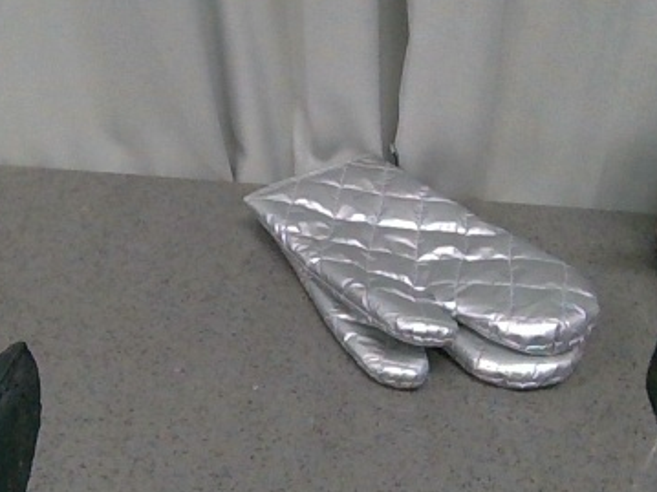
what depth is the mitts at (425, 271) at 0.556 meters
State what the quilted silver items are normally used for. They are normally used to protect hands when handling hot cookware or dishes.
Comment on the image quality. Slightly soft and grainy
Find the distance between the spot at pixel (39, 194) and the camera. 0.658 meters
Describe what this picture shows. Two shiny silver quilted oven mitts lie stacked on a speckled gray-brown surface in front of a light gray curtain.
Please report the distance between the lens and the spot at pixel (323, 108). 0.654 meters
